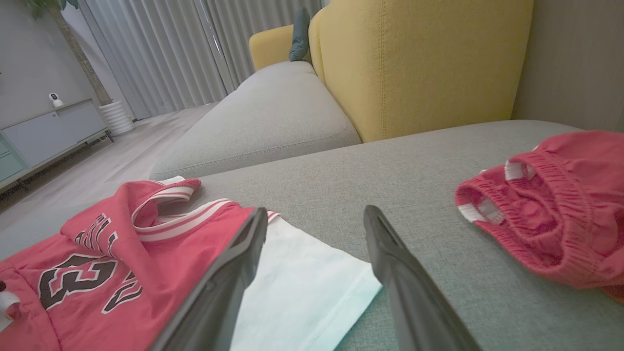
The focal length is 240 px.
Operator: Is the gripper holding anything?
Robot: No, its jaws are open with nothing gripped between them.
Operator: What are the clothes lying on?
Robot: A grey sofa seat
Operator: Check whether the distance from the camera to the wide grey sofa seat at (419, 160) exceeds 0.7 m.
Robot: Nope
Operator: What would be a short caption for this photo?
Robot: Red clothes on a living room sofa
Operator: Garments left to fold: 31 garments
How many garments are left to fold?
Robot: 31 garments
